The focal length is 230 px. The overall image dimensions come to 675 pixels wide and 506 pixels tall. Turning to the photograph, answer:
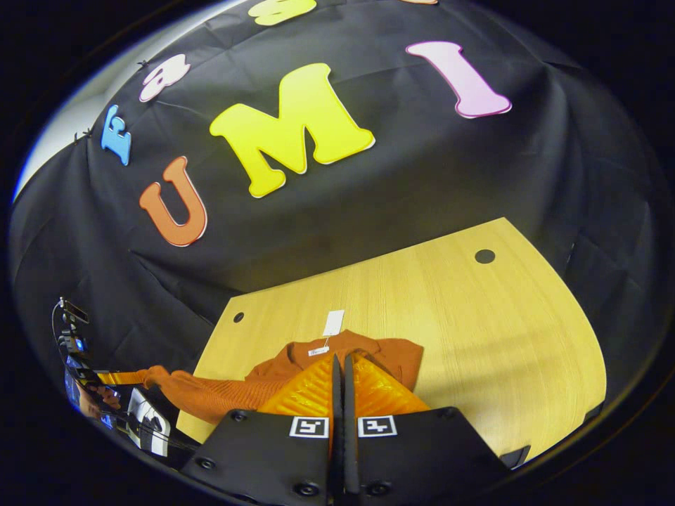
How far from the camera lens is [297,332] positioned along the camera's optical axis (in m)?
0.610

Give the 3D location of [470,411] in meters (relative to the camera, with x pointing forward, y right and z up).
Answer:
(0.245, 0.230, -0.310)

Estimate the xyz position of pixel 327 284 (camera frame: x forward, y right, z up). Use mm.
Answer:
(725, -33, -117)

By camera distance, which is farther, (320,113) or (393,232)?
(393,232)

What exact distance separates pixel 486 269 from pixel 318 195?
469 millimetres

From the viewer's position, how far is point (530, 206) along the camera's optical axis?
17.39 inches

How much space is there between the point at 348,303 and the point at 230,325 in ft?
1.644

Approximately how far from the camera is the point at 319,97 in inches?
14.09

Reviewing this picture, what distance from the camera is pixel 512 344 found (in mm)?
307

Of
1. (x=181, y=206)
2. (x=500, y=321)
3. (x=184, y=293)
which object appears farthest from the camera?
(x=184, y=293)

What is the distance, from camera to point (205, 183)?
0.494 metres

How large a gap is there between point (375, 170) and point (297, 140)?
18.4cm

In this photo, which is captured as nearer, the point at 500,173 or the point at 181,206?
the point at 500,173

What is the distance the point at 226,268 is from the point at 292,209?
345 mm

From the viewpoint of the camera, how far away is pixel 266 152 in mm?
442

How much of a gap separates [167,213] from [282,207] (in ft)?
1.273

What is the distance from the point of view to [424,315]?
1.566 ft

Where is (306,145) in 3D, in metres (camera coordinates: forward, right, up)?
(0.431, -0.067, 0.259)

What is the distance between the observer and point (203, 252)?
63.9 centimetres

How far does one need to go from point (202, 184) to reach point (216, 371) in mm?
668

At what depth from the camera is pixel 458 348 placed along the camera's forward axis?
1.208 ft

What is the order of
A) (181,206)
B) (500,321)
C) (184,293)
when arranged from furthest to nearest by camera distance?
(184,293), (181,206), (500,321)

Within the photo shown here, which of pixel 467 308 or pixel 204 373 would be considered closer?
pixel 467 308
